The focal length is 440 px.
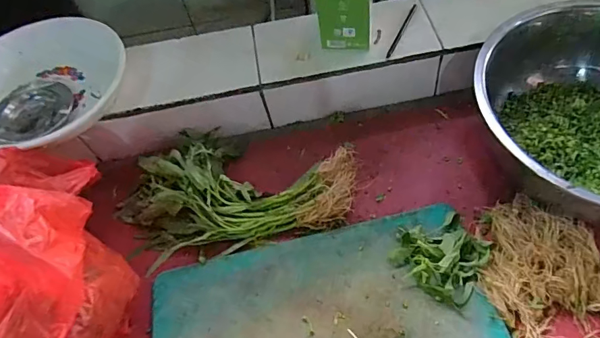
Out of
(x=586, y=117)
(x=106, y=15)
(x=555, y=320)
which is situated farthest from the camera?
(x=106, y=15)

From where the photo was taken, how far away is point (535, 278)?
1.798 ft

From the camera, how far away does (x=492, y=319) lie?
54.3 centimetres

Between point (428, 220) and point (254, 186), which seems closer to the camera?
point (428, 220)

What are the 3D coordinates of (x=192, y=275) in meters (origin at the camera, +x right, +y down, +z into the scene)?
(-0.148, 0.149, 0.645)

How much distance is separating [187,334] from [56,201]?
0.765 feet

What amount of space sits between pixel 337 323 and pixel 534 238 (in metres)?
0.28

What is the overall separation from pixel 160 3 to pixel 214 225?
1.30 m

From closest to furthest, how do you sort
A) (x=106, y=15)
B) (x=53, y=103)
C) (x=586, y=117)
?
(x=586, y=117), (x=53, y=103), (x=106, y=15)

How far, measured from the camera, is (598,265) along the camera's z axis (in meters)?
0.54

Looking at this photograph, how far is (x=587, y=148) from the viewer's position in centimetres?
58.3

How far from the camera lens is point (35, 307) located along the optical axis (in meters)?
0.48

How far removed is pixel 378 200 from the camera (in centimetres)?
67.7

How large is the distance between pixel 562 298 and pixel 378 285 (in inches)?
9.18

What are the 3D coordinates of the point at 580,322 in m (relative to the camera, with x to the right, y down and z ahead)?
(0.353, 0.193, 0.529)

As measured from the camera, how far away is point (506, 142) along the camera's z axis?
21.09 inches

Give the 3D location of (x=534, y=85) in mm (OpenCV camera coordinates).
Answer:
(420, -149, 745)

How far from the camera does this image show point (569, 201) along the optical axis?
22.97 inches

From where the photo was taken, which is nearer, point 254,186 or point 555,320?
point 555,320

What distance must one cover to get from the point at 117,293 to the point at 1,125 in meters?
0.36

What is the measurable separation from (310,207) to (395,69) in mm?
295

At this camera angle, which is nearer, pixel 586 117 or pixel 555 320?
pixel 555 320

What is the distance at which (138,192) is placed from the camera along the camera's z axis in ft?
2.45
